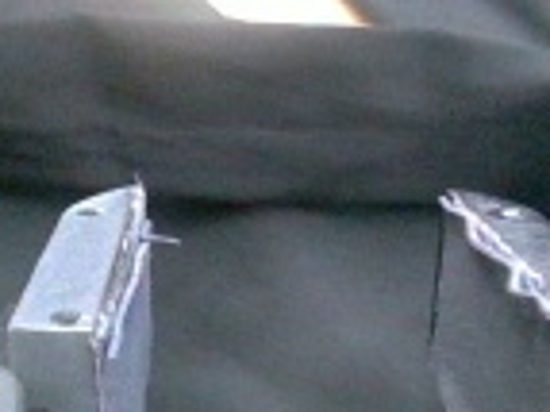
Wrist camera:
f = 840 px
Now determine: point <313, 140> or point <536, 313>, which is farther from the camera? point <313, 140>
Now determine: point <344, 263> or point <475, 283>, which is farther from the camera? point <344, 263>
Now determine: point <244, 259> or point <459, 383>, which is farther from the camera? point <244, 259>
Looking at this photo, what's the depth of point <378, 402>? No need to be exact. 146 mm
